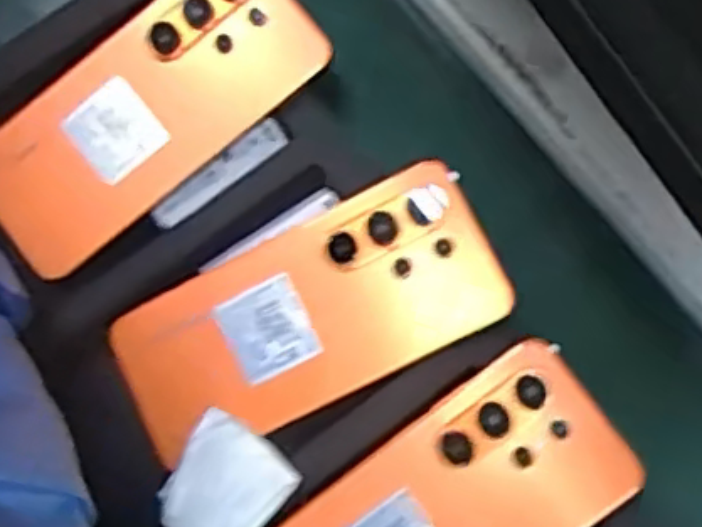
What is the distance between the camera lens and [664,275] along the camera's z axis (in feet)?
1.47

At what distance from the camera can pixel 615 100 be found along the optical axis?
308 mm

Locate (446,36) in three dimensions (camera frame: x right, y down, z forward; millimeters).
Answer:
(48, -114, 473)

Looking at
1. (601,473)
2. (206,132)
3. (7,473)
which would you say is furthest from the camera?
(206,132)

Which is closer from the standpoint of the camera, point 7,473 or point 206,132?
point 7,473

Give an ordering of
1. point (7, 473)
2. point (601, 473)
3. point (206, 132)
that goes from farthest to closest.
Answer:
point (206, 132), point (601, 473), point (7, 473)

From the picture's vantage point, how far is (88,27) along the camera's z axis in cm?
45.2

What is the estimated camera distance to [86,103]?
435mm

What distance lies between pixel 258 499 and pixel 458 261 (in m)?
0.13

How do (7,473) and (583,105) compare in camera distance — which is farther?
(583,105)

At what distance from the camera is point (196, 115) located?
0.44 metres

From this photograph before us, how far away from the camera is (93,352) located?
1.395 feet

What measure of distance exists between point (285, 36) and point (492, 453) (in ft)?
0.68

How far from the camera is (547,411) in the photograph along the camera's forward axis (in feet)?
1.32

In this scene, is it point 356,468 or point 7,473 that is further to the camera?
point 356,468

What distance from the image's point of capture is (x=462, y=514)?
1.330 feet

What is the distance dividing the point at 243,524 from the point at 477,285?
14.2 cm

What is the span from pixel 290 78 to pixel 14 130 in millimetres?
128

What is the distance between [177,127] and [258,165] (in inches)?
1.67

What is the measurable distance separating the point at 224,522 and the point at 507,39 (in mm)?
258

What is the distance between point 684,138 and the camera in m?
0.28

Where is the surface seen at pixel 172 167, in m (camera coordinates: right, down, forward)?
(-0.083, -0.045, 0.439)

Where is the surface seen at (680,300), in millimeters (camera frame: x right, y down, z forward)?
(155, 17, 446)
